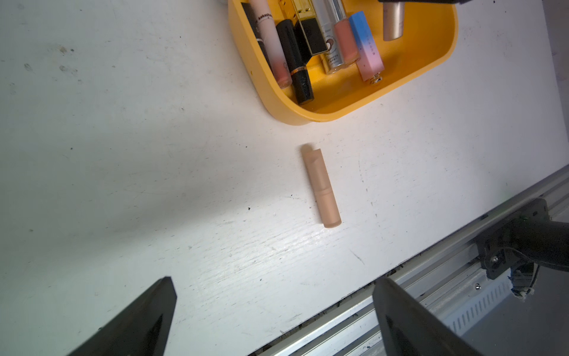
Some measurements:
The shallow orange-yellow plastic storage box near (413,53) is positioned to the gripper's right.
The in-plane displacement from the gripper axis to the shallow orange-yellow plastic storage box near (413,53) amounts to 18.0cm to the right and 10.4cm up.
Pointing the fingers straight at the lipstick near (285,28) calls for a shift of 0.5cm to the right and 12.2cm up.
